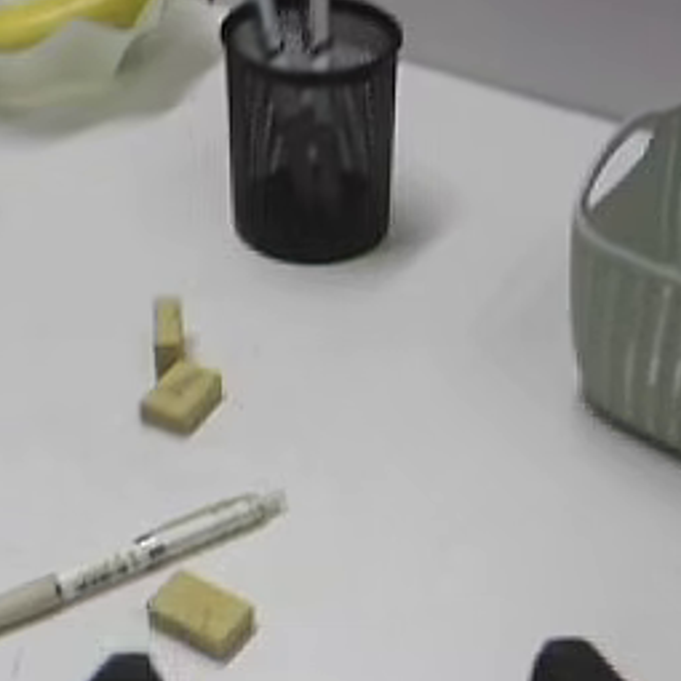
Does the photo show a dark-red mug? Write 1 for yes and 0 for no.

0

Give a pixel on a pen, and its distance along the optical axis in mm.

100,575, 465 mm

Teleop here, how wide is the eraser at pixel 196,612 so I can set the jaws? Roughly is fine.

Roughly 22 mm

